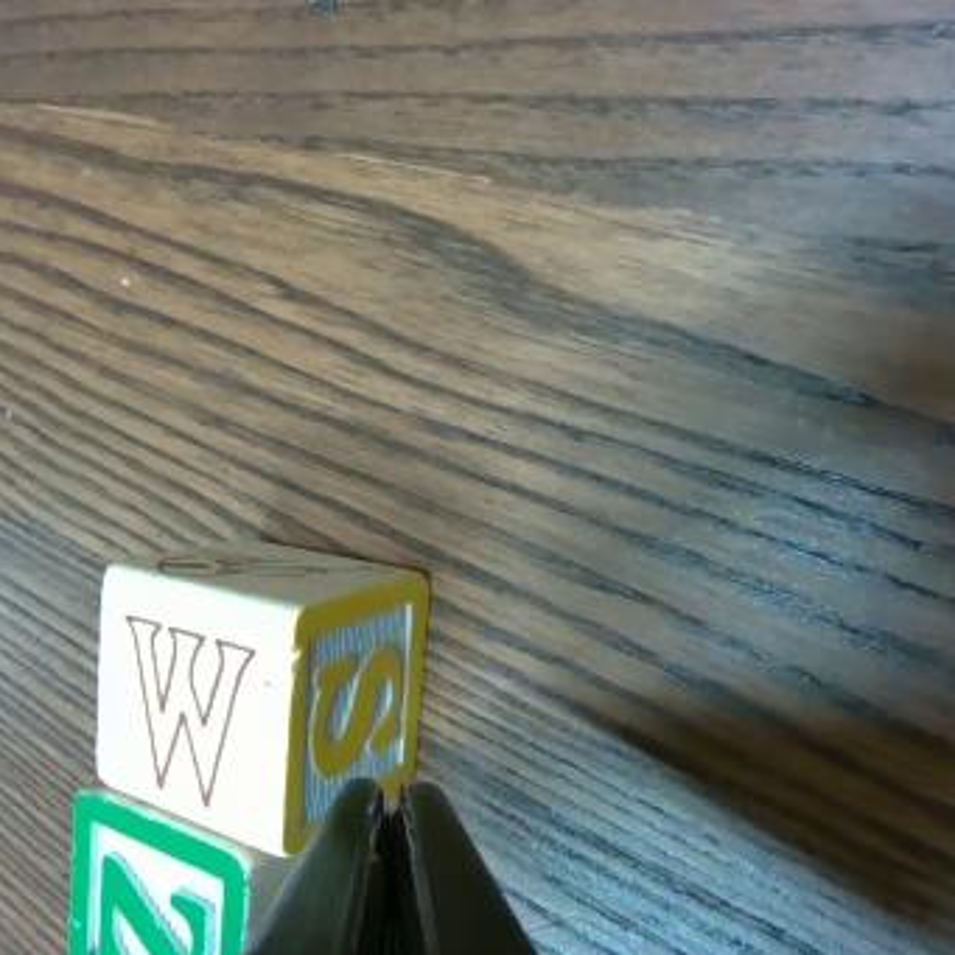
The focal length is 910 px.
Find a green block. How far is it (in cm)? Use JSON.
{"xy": [161, 883], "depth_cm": 11.0}
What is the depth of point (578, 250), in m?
0.109
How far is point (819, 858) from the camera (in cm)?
9.8
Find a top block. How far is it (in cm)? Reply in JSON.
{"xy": [261, 653], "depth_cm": 10.0}
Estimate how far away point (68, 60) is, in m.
0.154
